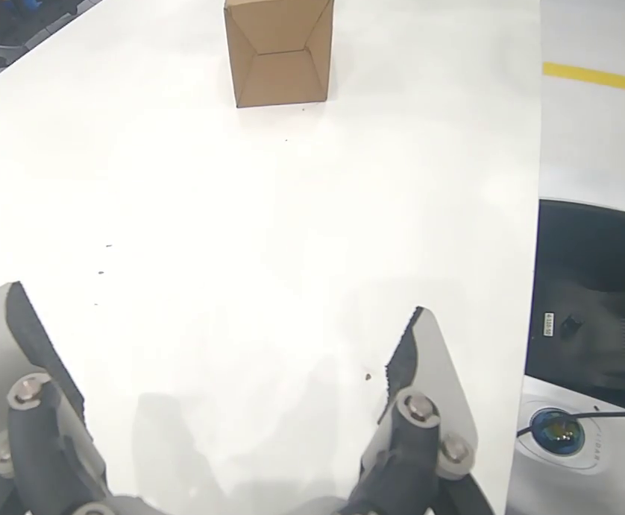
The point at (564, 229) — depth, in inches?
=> Estimated at 21.4 in.
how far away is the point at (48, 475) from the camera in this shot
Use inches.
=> Around 2.0 in.
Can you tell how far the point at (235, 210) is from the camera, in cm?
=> Roughly 24.7 cm.
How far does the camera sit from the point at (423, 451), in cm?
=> 7.9 cm or so.
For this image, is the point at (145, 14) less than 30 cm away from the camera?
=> no
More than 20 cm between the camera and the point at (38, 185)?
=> yes
